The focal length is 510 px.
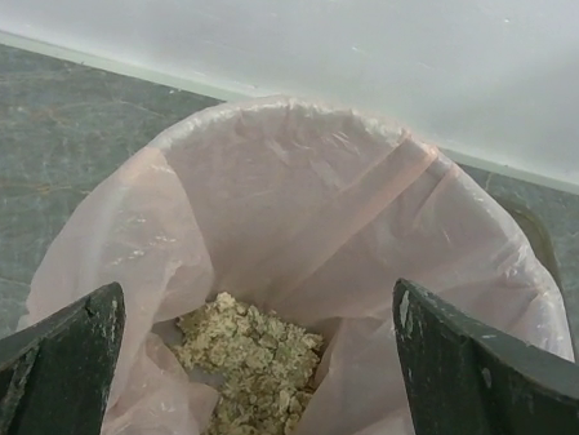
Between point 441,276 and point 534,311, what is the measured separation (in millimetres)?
58

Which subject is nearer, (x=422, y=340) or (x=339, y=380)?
(x=422, y=340)

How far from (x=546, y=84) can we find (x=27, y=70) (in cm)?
62.6

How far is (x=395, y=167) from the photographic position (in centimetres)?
31.2

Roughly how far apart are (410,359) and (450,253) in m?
0.194

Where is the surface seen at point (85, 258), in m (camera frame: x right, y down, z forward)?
(-0.080, 0.016, 0.194)

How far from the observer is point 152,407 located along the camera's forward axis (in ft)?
0.565

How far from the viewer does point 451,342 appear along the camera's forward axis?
0.103 m

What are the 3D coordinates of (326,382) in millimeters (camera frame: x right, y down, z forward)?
(27, 120, 365)

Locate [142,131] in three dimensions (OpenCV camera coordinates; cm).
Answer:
(-16.5, -9.7, 56.2)

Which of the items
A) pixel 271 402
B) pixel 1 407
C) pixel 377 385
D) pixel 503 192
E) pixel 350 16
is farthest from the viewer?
pixel 503 192

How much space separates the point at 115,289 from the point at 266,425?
330 millimetres

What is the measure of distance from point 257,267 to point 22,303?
0.683ft

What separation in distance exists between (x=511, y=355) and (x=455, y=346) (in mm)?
12

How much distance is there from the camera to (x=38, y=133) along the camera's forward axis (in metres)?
0.512

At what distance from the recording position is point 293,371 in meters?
0.455

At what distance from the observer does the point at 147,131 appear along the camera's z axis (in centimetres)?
56.5

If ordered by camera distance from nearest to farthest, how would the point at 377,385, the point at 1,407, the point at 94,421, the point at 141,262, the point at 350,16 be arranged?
the point at 1,407 < the point at 94,421 < the point at 141,262 < the point at 377,385 < the point at 350,16

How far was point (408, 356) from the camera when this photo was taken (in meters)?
0.134

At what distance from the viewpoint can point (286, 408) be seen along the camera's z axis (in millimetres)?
440

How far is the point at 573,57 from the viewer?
0.626 metres

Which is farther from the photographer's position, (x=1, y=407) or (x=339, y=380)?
(x=339, y=380)

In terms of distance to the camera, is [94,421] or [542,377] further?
[94,421]
